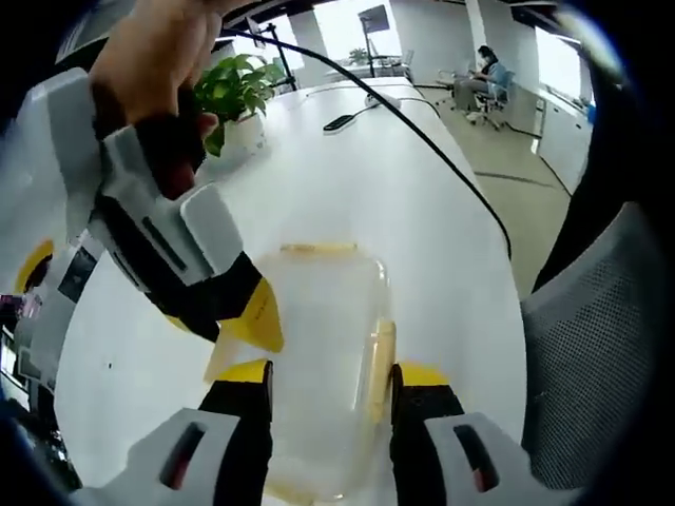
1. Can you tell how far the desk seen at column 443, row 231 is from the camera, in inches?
The desk seen at column 443, row 231 has a depth from the camera of 9.6 inches.
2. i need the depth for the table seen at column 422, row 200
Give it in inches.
The camera sees the table seen at column 422, row 200 at a depth of 11.2 inches.
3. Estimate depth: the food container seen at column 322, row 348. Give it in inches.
The food container seen at column 322, row 348 sits 7.6 inches from the camera.
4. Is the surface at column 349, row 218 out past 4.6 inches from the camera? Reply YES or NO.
YES
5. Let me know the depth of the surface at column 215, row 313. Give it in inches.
The surface at column 215, row 313 sits 3.5 inches from the camera.
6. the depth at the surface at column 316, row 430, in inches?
Along the camera's viewing axis, the surface at column 316, row 430 is 5.8 inches out.
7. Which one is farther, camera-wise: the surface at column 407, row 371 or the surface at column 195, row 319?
Measured from the camera, the farther of the surface at column 407, row 371 and the surface at column 195, row 319 is the surface at column 195, row 319.
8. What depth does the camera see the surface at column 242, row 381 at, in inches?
The camera is separated from the surface at column 242, row 381 by 3.0 inches.
